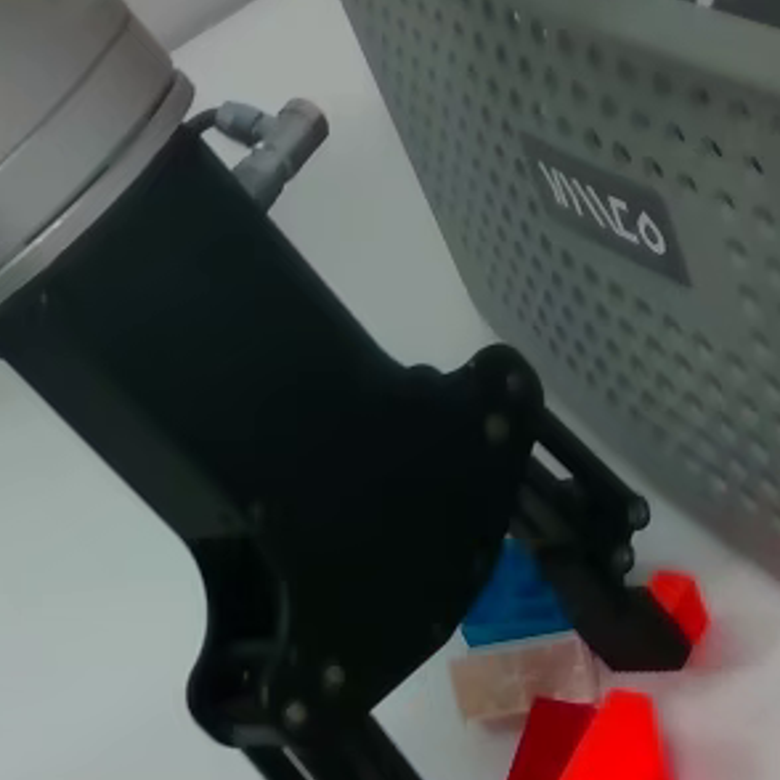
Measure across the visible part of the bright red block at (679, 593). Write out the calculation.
Physical span ≈ 1.7 cm
Endpoints: (660, 571), (708, 628)
Apparent span = √((708 − 660)² + (628 − 571)²) = 75 px
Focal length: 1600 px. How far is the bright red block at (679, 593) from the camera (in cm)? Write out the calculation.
Distance from the camera = focal length × physical span ÷ apparent span = 1600 × 1.7 ÷ 75 = 36.3 cm
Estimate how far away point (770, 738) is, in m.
0.34
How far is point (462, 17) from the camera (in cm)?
32.8
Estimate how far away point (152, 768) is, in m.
0.42
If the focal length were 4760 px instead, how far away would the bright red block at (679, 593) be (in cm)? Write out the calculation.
Distance from the camera = focal length × physical span ÷ apparent span = 4760 × 1.7 ÷ 75 = 107.9 cm
